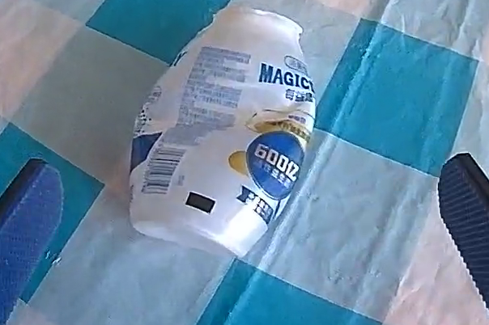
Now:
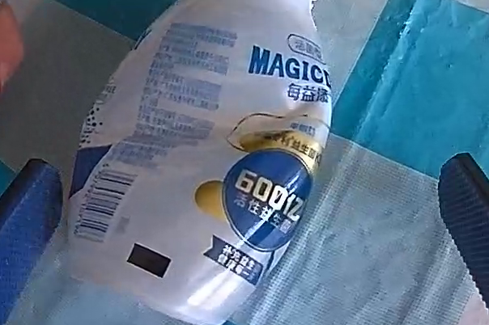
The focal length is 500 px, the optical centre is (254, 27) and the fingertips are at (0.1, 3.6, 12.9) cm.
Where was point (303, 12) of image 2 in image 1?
[293, 40]
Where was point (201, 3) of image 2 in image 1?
[222, 33]
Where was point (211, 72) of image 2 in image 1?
[233, 81]
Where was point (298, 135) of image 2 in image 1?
[294, 122]
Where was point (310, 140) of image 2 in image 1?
[302, 126]
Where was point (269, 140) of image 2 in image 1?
[275, 125]
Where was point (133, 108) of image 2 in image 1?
[175, 107]
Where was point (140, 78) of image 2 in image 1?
[180, 86]
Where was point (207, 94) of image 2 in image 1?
[230, 96]
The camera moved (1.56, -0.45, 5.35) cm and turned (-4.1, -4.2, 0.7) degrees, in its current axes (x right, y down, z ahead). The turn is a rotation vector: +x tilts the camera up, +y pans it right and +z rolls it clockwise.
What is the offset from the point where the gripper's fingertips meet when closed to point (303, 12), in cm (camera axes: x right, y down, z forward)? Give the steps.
Match in image 1: (293, 40)
Lens distortion: small
Without the rotation = (293, 40) rotated by (4.1, 4.2, -0.7) degrees = (330, 3)
Disparity in x = 330 - 303 = 27 px
Pixels from centre = 330 - 254 = 76 px
Depth = (focal length * move right - pixels from centre * move ahead) / disparity = (500 * 1.56 - 76 * 5.35) / 27 = (780 - 406.6) / 27 = 373.4 / 27 = 13.8 cm
Right of the camera = (x - centre x) * depth / focal length = (303 - 254) * 13.8 / 500 = 1.4 cm
Down from the camera = (y - centre y) * depth / focal length = (12 - 27) * 13.8 / 500 = -0.4 cm
Offset = (right, down, depth) - fingertips = (1.4, -0.4, 13.8) - (0.1, 3.6, 12.9) = (1.3, -4.0, 0.9) cm
Between the fingers? no
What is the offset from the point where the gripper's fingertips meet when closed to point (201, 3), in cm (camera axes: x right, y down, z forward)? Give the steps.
Match in image 1: (222, 33)
Lens distortion: small
Without the rotation = (222, 33) rotated by (4.1, 4.2, -0.7) degrees = (259, -3)
Disparity in x = 259 - 201 = 58 px
Pixels from centre = 259 - 254 = 5 px
Depth = (focal length * move right - pixels from centre * move ahead) / disparity = (500 * 1.56 - 5 * 5.35) / 58 = (780 - 26.75) / 58 = 753.25 / 58 = 13.0 cm
Right of the camera = (x - centre x) * depth / focal length = (201 - 254) * 13.0 / 500 = -1.4 cm
Down from the camera = (y - centre y) * depth / focal length = (3 - 27) * 13.0 / 500 = -0.6 cm
Offset = (right, down, depth) - fingertips = (-1.4, -0.6, 13.0) - (0.1, 3.6, 12.9) = (-1.5, -4.2, 0.1) cm
Between the fingers? no
